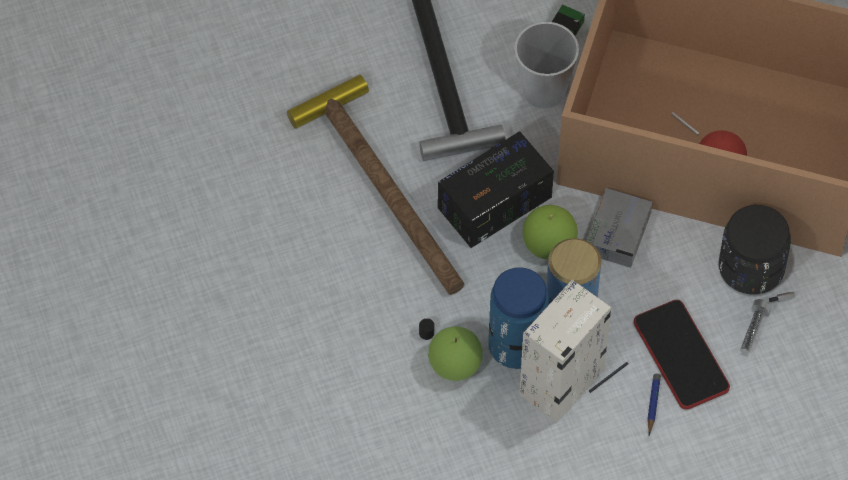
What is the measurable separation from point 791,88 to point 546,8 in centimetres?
34.7

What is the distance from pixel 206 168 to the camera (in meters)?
4.13

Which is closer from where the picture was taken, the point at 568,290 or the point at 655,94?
the point at 568,290

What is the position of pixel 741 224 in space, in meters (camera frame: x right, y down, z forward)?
(0.400, -0.020, 3.980)

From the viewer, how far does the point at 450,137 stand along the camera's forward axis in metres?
4.12

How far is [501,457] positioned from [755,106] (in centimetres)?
61.5

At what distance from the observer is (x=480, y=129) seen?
13.553 ft

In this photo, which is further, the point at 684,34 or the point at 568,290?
the point at 684,34

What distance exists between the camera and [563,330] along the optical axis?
150.50 inches

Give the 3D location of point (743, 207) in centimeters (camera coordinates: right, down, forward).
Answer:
(40.4, -4.1, 399.4)

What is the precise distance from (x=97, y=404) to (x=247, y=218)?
324mm

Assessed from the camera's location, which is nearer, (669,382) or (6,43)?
(669,382)

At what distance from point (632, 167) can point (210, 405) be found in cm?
61.5

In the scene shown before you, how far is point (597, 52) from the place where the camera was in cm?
411.4

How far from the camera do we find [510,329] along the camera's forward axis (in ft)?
12.76

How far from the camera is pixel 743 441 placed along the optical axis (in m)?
3.94

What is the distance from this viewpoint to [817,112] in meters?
4.17
